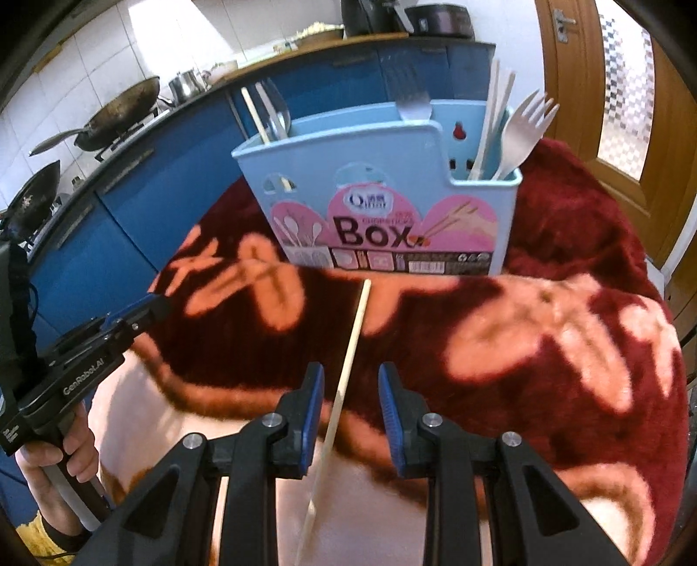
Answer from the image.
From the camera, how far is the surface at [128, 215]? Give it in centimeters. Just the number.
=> 44.3
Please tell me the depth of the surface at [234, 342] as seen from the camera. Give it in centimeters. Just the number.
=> 19.2
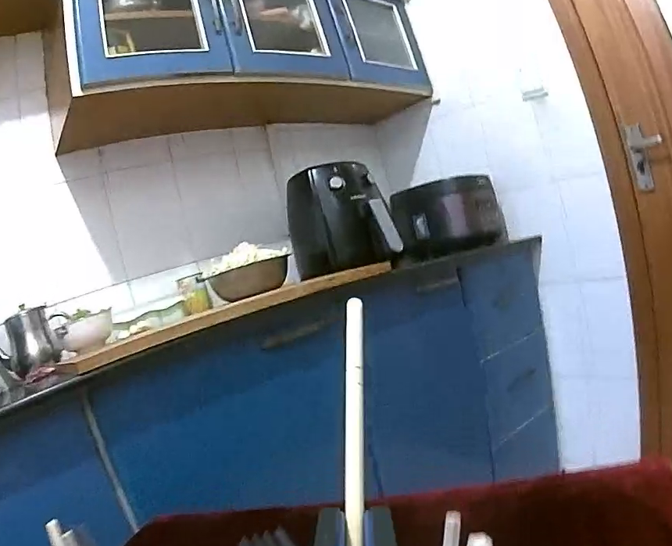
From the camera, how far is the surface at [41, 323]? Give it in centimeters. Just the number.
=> 89.7
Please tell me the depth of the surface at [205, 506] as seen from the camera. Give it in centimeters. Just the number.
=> 65.6
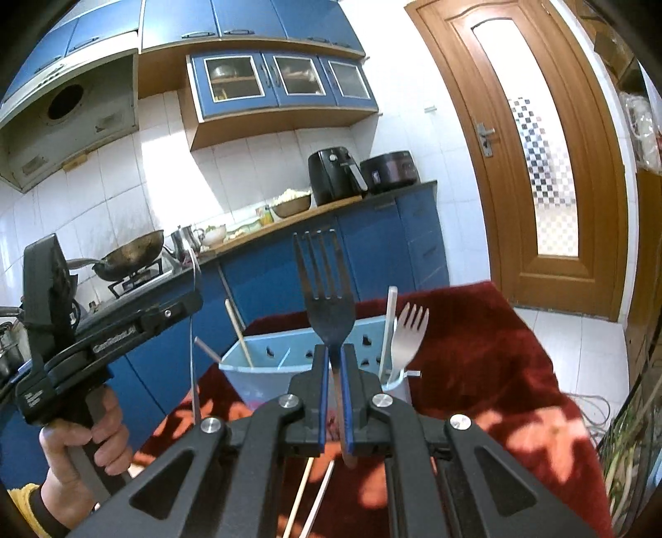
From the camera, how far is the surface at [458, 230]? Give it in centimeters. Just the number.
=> 133.8
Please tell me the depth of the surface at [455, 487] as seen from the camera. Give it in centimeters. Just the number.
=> 4.8
